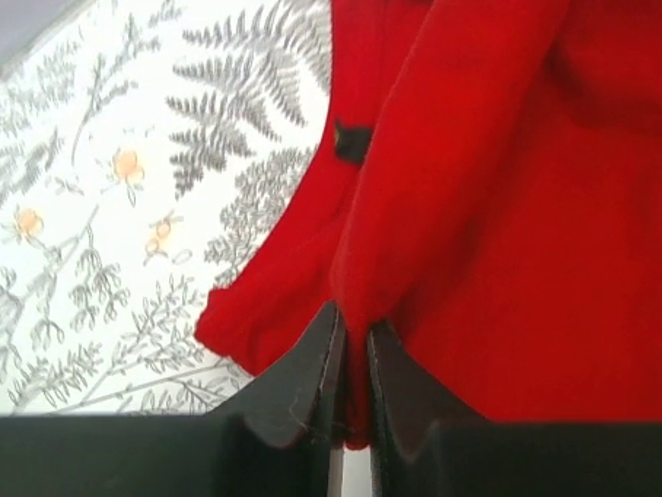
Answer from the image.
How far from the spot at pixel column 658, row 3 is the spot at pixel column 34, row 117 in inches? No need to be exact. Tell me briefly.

Approximately 11 inches.

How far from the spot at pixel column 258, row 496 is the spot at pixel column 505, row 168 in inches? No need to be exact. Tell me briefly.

Approximately 5 inches.

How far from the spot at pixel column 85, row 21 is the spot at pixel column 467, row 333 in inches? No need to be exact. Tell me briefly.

Approximately 11 inches.

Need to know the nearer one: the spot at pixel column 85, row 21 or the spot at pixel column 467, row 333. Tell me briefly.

The spot at pixel column 467, row 333.

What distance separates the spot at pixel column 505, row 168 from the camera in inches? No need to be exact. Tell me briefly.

6 inches or so.

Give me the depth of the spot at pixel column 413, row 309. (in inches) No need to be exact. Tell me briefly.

Estimated at 6 inches.

